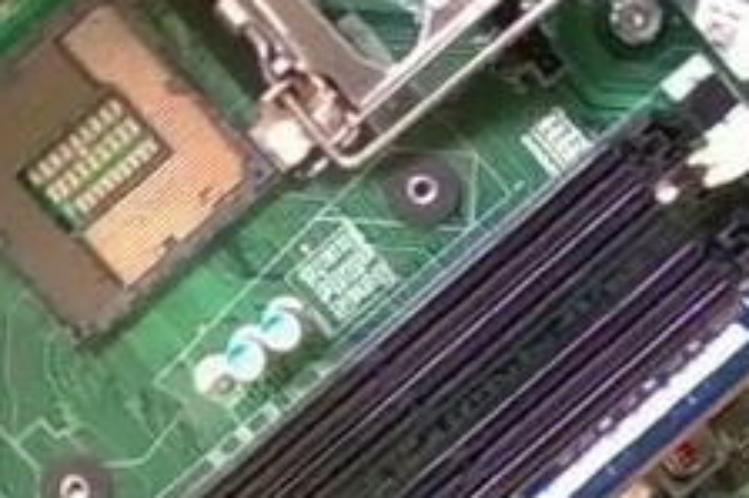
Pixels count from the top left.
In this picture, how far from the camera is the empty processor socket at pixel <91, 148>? 210 millimeters
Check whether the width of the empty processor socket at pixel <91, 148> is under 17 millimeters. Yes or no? No
